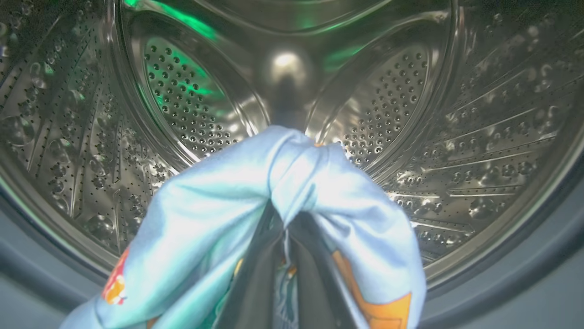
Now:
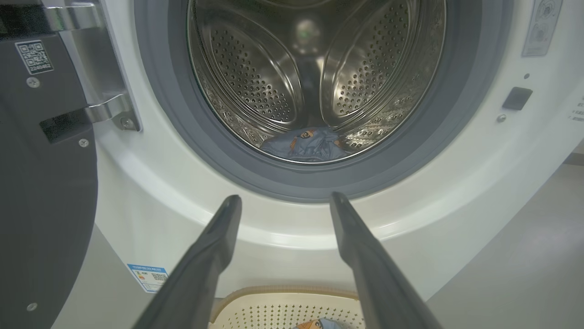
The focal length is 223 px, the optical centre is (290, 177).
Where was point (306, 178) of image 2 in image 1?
out of view
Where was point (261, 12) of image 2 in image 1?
[219, 30]
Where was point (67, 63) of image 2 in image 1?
out of view
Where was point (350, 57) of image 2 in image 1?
[343, 113]
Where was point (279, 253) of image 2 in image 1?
out of view
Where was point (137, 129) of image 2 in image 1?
out of view
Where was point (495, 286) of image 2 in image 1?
out of view
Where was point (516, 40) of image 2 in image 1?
out of view
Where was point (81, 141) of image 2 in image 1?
out of view
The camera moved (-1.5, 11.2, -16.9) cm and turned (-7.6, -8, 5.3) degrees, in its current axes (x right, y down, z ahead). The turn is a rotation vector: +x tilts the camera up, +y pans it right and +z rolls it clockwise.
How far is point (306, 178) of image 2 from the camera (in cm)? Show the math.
Same point in image 1: out of view, so can't triangulate
Estimated depth: about 29.8 cm
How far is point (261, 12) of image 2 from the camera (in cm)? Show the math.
Same point in image 1: (219, 30)
Lens distortion: small
With the camera's turn undone = (219, 30) rotated by (7.6, 8, -5.3) degrees = (231, -3)
Disparity in x = 231 - 261 = -30 px
Pixels from centre = 231 - 290 = -59 px
Depth = (focal length * move right - pixels from centre * move ahead) / disparity = (223 * (-1.5) - (-59) * (-16.9)) / (-30) = (-334.5 - 997.1) / (-30) = -1331.6 / (-30) = 44.4 cm
